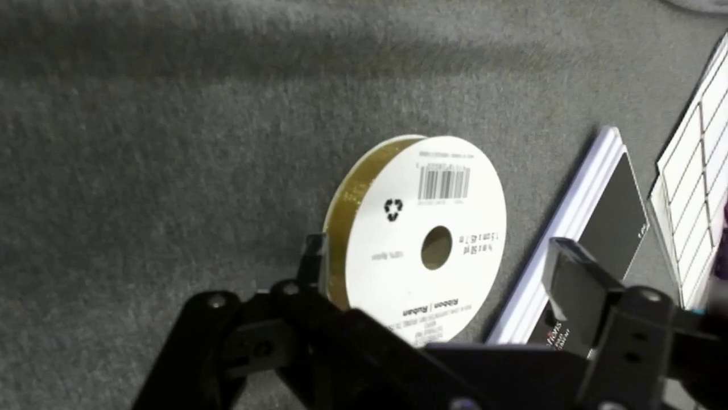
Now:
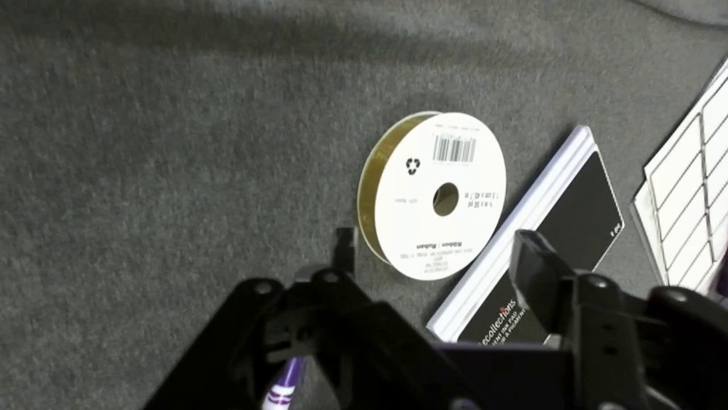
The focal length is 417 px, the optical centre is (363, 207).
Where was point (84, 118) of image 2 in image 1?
[68, 183]
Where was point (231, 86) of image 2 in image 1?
[254, 120]
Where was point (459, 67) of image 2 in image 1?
[494, 74]
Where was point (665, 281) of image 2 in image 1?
[677, 274]
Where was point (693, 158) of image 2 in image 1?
[695, 147]
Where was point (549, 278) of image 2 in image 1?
on the gripper
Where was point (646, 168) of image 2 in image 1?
[659, 163]
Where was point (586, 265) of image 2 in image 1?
[620, 271]
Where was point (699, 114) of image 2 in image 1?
[699, 103]
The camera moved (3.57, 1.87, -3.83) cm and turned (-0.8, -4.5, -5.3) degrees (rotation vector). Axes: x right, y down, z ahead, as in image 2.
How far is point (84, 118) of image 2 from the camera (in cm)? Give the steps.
Same point in image 1: (68, 183)
Lens distortion: small
Without the rotation = (68, 183) rotated by (0.8, 4.5, 5.3) degrees = (118, 154)
Disparity in y = 154 - 118 = 36 px
Pixels from centre = 154 - 207 = -53 px
Depth = (focal length * move down - pixels from centre * move ahead) / disparity = (417 * 1.87 - (-53) * (-3.83)) / 36 = (779.79 - 202.99) / 36 = 576.8 / 36 = 16.0 cm
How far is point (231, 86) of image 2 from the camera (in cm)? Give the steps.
Same point in image 1: (254, 120)
Lens distortion: small
Without the rotation = (254, 120) rotated by (0.8, 4.5, 5.3) degrees = (297, 107)
Disparity in x = 297 - 231 = 66 px
Pixels from centre = 297 - 363 = -66 px
Depth = (focal length * move right - pixels from centre * move ahead) / disparity = (417 * 3.57 - (-66) * (-3.83)) / 66 = (1488.69 - 252.78) / 66 = 1235.91 / 66 = 18.7 cm
